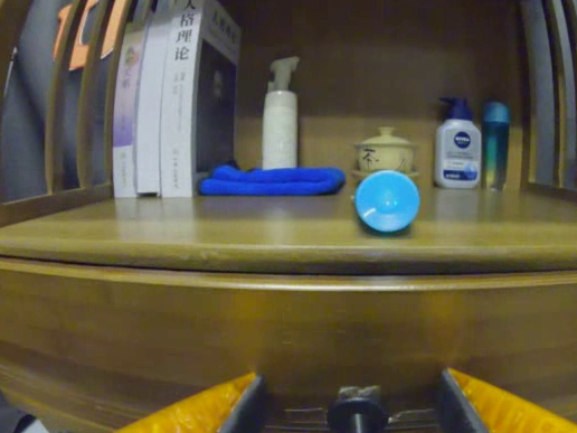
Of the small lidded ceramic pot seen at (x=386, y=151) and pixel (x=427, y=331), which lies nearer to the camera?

pixel (x=427, y=331)

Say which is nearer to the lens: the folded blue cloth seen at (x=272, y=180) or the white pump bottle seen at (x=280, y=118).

the folded blue cloth

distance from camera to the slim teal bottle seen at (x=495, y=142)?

43.5 cm

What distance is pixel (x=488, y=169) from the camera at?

44.9 cm

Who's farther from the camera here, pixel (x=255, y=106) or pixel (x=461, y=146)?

pixel (x=255, y=106)

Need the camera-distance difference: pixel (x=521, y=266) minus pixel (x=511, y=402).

4.2 cm

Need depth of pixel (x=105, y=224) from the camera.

21.6 cm

